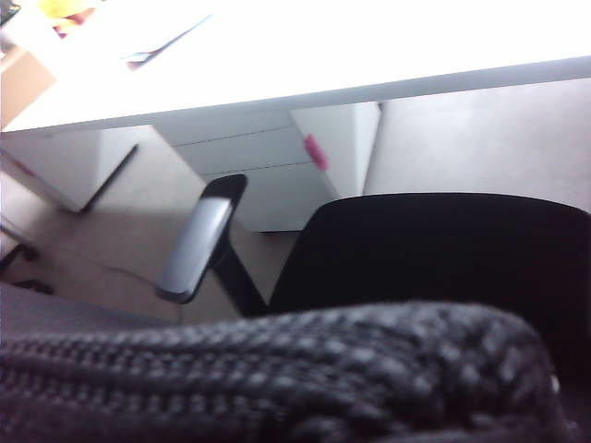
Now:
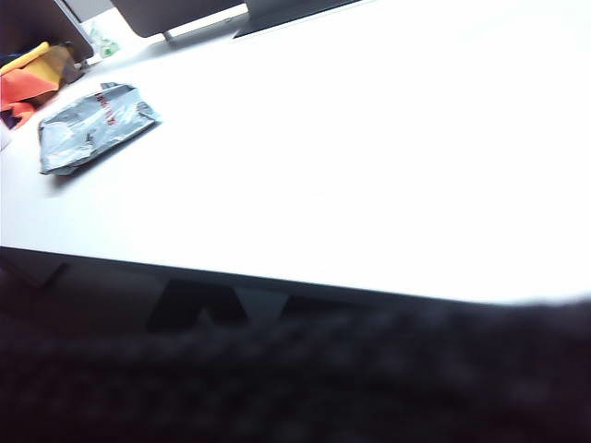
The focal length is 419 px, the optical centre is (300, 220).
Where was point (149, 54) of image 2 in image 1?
out of view
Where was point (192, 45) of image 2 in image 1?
out of view
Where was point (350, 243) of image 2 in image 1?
[420, 53]
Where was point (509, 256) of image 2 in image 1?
[546, 37]
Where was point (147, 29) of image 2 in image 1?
out of view
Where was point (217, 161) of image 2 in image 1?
[289, 25]
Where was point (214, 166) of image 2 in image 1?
[287, 28]
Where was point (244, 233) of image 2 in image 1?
[327, 64]
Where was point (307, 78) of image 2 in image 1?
out of view
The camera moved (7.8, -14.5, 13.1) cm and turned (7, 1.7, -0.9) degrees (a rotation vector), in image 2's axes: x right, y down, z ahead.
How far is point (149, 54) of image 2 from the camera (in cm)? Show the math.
In image 1: out of view, so can't triangulate
Estimated depth: about 113.3 cm
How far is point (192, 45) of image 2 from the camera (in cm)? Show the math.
In image 1: out of view, so can't triangulate
Estimated depth: about 102.5 cm
